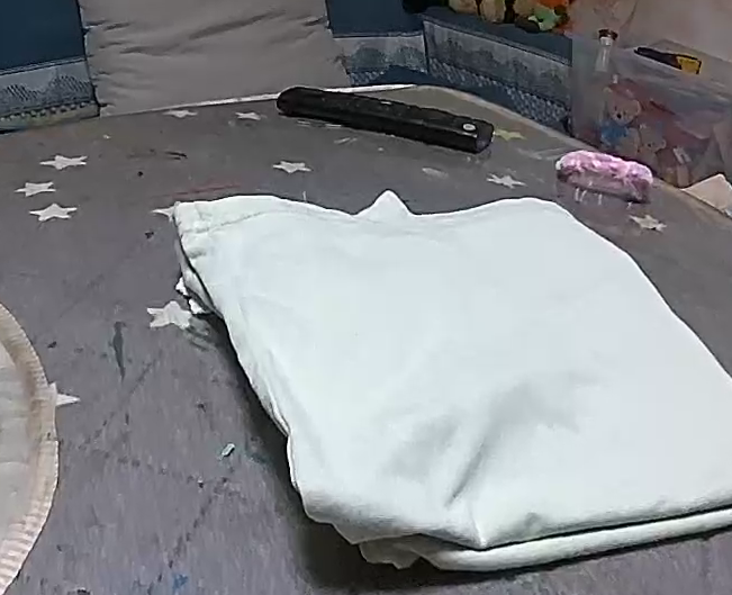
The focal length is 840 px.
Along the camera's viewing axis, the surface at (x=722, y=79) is 154.0 centimeters out.
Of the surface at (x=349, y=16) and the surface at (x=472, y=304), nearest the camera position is the surface at (x=472, y=304).
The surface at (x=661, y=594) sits 22.7 centimeters from the camera.
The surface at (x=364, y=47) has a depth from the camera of 213.6 centimeters.
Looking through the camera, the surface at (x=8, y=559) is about 21.3 centimeters away.
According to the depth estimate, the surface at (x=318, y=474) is 20.8 centimeters from the camera.
